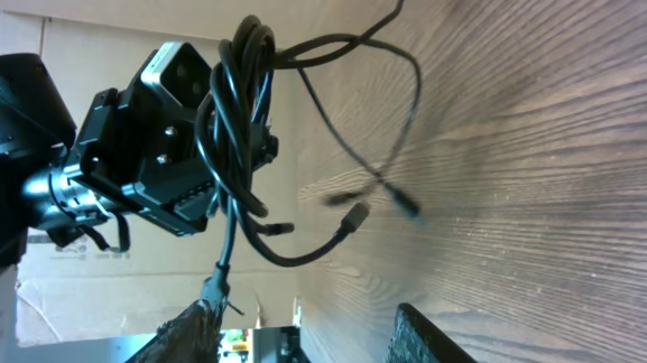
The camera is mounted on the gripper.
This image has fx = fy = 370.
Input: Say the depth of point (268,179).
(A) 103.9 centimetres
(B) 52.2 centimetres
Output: A
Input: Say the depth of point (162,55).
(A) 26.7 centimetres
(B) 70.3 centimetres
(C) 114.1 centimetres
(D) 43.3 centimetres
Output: A
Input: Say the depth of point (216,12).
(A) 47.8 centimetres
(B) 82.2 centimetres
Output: B
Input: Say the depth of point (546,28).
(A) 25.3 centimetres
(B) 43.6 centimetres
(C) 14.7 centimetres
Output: A
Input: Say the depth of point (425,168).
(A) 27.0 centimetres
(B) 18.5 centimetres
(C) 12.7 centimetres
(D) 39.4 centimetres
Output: D
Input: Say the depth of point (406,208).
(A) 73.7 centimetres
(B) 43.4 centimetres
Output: B
